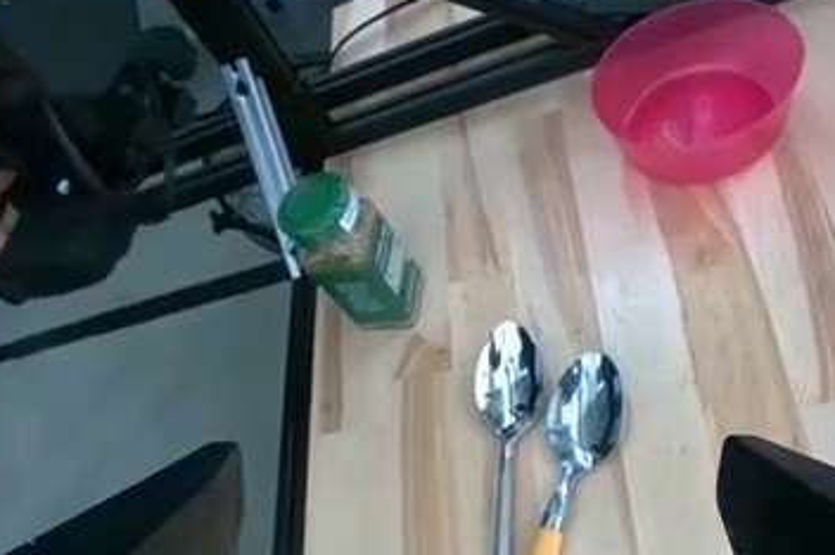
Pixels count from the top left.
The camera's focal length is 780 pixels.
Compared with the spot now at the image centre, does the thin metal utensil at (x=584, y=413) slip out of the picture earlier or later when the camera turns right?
later
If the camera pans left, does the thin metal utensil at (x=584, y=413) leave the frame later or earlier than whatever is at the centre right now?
earlier
